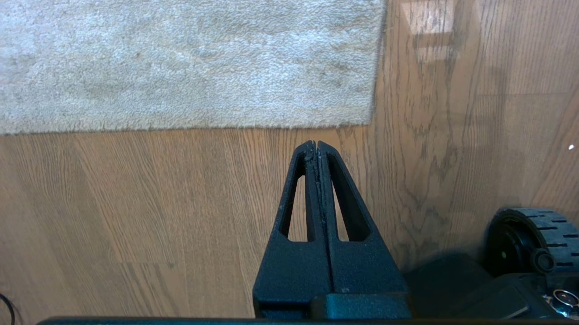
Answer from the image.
The z-distance from the camera to point x=426, y=135 is 0.454 m.
When point x=201, y=211 and point x=331, y=108 are compared by camera distance, the farther is point x=201, y=211.
Comparing point x=57, y=224 with point x=476, y=33, the object at greater depth is point x=57, y=224.
